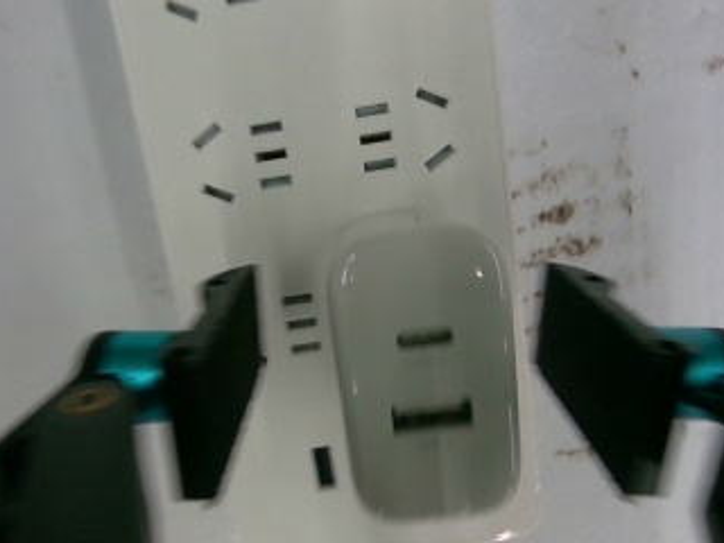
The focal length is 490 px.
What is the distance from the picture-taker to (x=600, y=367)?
0.08m

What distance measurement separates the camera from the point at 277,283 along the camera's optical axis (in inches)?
4.82

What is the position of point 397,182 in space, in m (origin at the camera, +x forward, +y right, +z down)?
(0.118, 0.008, -0.021)

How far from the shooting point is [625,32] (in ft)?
0.46

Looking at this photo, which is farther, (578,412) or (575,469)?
(575,469)

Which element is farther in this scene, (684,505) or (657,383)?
(684,505)

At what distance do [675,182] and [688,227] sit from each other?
15 millimetres

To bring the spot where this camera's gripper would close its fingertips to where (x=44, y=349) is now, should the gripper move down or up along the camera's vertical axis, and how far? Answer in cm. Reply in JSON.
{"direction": "down", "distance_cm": 1.9}

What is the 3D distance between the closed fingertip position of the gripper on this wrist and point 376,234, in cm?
1.6

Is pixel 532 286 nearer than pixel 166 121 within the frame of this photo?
No

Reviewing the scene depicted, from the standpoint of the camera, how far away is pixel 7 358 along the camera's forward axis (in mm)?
155

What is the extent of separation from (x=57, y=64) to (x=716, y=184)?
0.645ft

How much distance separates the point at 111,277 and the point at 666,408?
0.479 feet

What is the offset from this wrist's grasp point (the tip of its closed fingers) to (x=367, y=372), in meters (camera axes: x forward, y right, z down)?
(0.006, -0.004, 0.018)

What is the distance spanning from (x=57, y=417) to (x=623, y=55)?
0.16 m

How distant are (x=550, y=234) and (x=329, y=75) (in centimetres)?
8.2

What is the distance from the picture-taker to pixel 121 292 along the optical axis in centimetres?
15.1

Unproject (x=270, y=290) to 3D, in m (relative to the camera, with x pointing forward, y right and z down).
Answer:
(0.123, -0.023, 0.005)

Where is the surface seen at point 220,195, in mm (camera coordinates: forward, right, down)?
(118, -34, -18)

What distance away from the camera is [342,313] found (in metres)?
0.12

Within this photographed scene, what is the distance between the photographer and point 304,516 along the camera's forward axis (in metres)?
0.13

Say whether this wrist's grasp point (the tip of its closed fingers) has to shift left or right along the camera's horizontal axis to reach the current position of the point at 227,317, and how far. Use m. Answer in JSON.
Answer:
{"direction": "left", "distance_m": 0.027}

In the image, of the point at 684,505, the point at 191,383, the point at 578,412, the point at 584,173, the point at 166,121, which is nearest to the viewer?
the point at 191,383

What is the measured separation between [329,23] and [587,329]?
0.279 ft

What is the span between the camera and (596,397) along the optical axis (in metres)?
0.08

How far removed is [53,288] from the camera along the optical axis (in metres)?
0.15

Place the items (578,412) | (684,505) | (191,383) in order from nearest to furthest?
(191,383) < (578,412) < (684,505)
